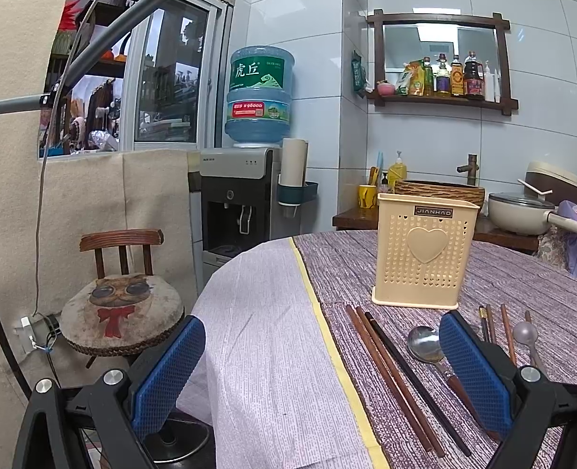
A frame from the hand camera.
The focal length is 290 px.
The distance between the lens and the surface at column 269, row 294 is 43.4 cm.
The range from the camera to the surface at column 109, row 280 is 69.8 cm.
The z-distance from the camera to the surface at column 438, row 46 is 110.5 cm.
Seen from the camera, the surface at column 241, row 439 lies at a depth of 18.9 cm.
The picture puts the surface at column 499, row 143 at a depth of 107.8 cm.
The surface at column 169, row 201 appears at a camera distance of 101.7 cm.
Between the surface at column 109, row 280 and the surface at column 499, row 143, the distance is 165.5 cm.
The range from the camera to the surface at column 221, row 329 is 33.6 cm.
